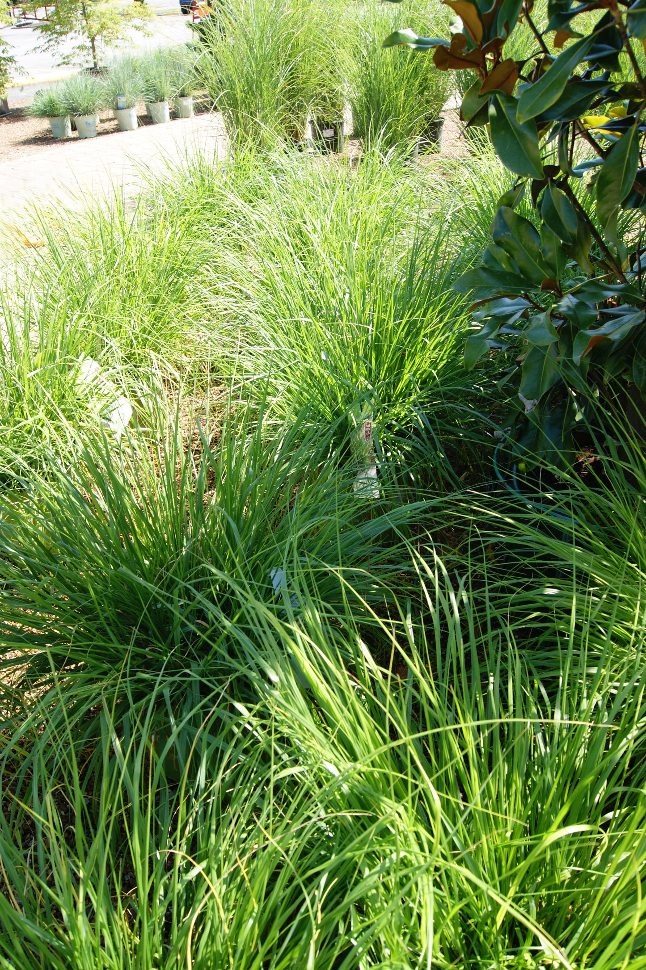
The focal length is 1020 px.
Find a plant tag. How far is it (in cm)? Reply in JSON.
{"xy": [364, 450], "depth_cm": 172.0}
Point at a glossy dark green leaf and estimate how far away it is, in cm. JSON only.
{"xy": [617, 179], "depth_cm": 153.3}
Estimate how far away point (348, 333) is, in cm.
184.6
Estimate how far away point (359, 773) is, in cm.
138.3
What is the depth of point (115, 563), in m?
1.567
